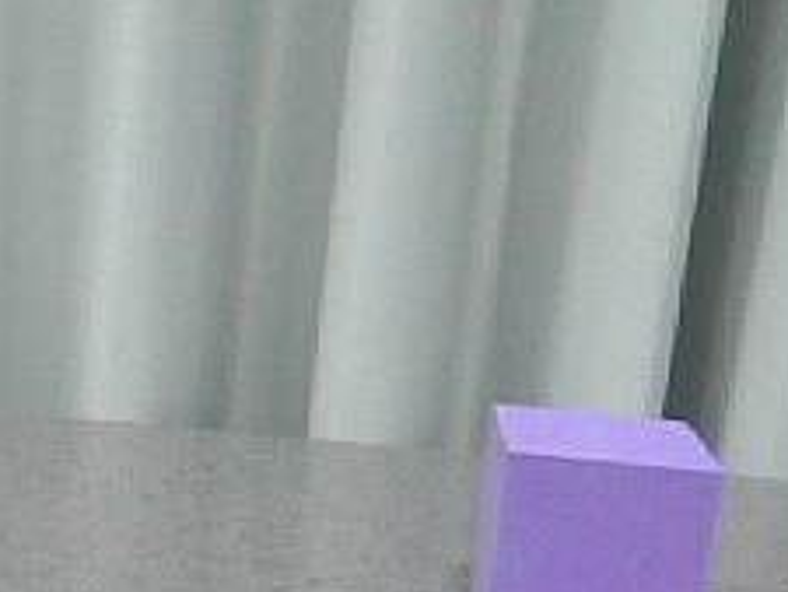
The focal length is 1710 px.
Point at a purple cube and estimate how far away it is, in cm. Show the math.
Location: (597, 534)
Edges: (482, 526), (712, 548)
Apparent size = √((712 − 482)² + (548 − 526)²) = 231 px
Actual size ≈ 6.4 cm
Depth = focal length × actual size / apparent size = 1710 × 6.4 / 231 = 47.4 cm
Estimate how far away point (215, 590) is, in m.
0.52
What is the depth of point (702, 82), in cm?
68.2
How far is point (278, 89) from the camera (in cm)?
70.7
